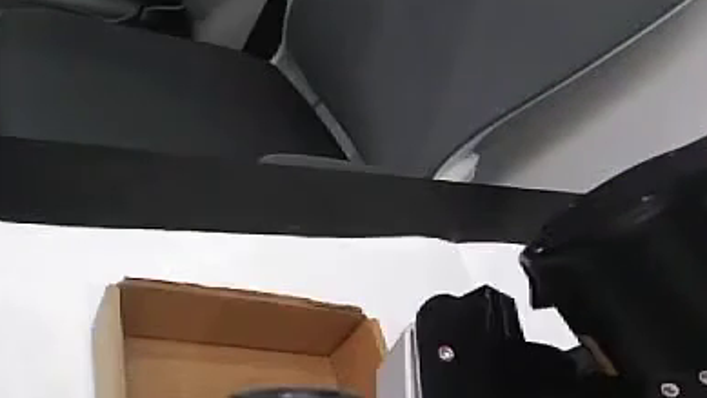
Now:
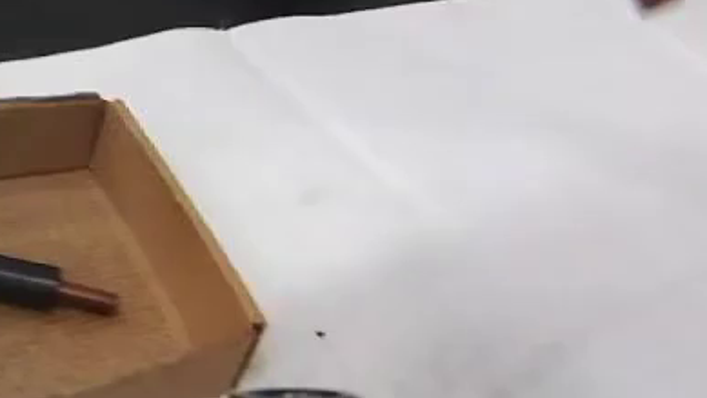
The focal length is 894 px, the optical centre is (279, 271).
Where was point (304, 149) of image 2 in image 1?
hidden
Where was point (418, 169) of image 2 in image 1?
out of view
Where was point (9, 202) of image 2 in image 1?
[269, 373]
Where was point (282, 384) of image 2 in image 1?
out of view
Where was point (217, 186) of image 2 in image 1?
hidden
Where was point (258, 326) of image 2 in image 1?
out of view
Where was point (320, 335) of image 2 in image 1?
out of view
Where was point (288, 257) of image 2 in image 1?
out of view
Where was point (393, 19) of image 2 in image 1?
hidden
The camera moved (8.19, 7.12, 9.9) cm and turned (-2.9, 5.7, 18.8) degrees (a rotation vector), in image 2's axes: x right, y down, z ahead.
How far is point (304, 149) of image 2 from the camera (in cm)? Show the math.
In image 1: hidden, so can't triangulate
Estimated depth ≈ 50.5 cm
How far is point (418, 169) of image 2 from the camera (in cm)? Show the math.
In image 1: out of view, so can't triangulate
Estimated depth ≈ 51.9 cm
